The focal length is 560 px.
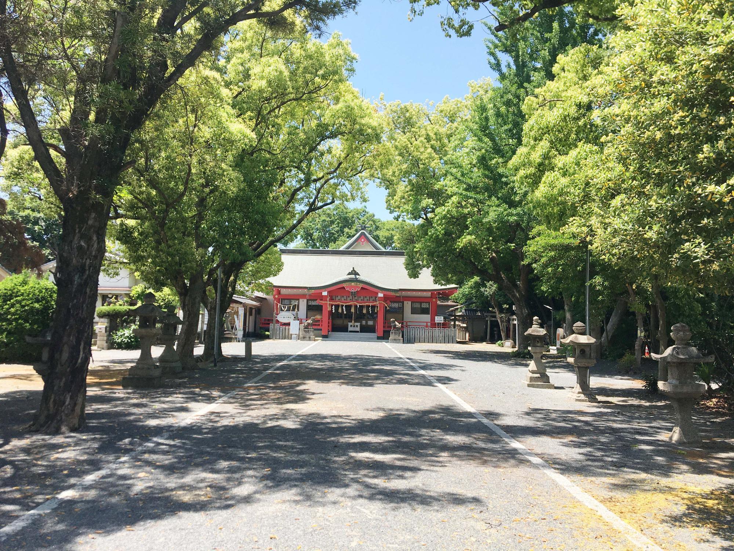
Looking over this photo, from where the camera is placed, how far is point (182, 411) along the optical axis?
9.22 m

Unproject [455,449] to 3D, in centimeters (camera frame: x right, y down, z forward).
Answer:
(110, 216, 691)

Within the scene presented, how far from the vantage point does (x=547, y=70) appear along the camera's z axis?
2061 centimetres

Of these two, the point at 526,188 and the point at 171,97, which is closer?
the point at 171,97

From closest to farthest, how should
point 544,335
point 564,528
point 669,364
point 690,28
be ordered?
point 564,528 → point 690,28 → point 669,364 → point 544,335

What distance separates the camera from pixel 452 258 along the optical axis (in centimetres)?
2445

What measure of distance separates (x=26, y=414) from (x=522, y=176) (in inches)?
455

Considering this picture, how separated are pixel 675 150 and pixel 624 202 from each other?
1.51 meters

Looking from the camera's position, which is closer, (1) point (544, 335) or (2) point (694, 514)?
(2) point (694, 514)

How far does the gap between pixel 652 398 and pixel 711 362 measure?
4.57 feet

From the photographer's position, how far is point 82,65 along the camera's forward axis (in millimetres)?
9547

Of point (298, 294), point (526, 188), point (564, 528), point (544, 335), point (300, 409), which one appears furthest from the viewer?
point (298, 294)

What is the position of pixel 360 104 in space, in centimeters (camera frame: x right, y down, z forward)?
(-23, -577, 1873)

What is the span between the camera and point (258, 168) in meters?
15.3

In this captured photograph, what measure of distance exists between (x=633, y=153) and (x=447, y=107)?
29.8 m

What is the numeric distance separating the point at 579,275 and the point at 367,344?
19.8 metres

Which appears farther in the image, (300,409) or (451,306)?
(451,306)

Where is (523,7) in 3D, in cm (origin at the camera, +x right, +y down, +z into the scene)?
(299, -509, 1057)

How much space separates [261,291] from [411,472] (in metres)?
24.5

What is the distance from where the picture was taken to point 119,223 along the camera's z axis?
617 inches

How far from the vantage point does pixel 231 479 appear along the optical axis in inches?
212

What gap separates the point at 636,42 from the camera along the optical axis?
7.41 m

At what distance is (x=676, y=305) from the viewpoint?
16203 millimetres
